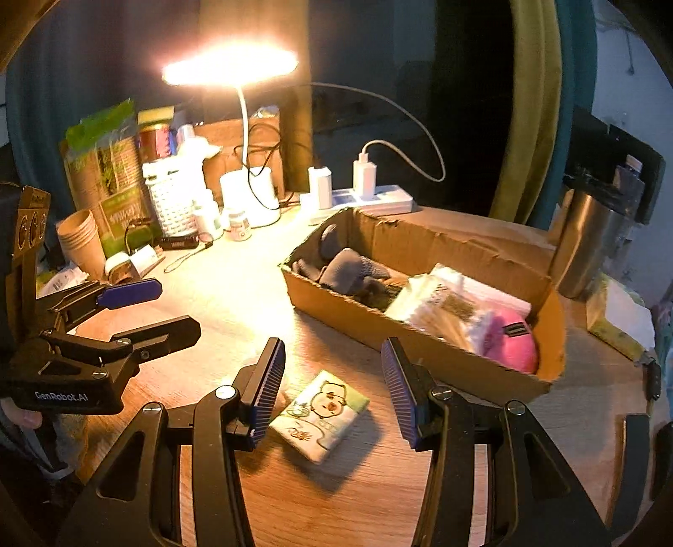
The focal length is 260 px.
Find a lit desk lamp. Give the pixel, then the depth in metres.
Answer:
(229, 72), 0.213 metres

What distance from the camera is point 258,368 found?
93 mm

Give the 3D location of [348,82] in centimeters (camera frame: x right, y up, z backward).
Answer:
(4.3, 52.8, -56.8)

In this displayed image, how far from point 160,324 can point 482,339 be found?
0.733ft

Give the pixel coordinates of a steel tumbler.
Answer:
(588, 240)

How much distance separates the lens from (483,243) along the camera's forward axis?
1.195ft

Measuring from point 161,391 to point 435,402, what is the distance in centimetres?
24.5

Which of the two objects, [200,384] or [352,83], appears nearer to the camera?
[200,384]

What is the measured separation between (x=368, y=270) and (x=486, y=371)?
145 millimetres

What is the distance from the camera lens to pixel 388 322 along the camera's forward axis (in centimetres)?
18.3

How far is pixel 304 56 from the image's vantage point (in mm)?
367

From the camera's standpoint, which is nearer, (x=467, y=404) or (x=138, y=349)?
(x=467, y=404)

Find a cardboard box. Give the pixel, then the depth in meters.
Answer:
(420,349), 0.184 meters

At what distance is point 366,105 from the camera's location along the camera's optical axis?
0.595 meters

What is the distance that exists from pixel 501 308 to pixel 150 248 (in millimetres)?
480

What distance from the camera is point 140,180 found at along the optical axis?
0.324 m

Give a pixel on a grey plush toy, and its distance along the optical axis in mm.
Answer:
(348, 274), 225 mm

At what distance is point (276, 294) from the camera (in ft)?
0.971

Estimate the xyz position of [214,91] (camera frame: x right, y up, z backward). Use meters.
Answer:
(-0.255, 0.396, -0.414)

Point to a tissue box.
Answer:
(618, 316)

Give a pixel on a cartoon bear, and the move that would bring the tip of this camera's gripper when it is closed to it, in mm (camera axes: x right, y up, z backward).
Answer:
(322, 415), offset (-8, -64, -37)

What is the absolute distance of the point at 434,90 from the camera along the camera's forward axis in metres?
0.618

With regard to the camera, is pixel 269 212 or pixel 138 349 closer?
pixel 138 349
